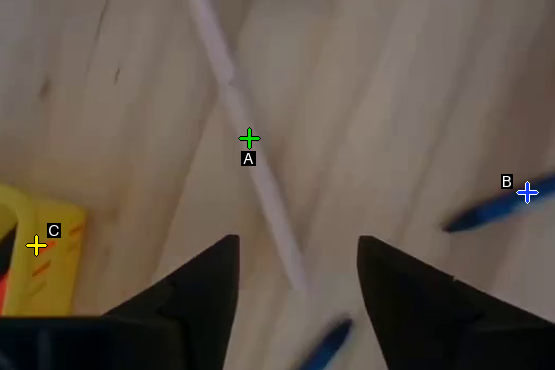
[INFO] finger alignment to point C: 7.6 cm to the left and 1.0 cm up
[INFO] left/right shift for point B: 9.8 cm to the right
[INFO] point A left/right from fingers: 2.0 cm to the left
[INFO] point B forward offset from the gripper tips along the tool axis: 4.1 cm
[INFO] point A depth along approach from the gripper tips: 4.5 cm
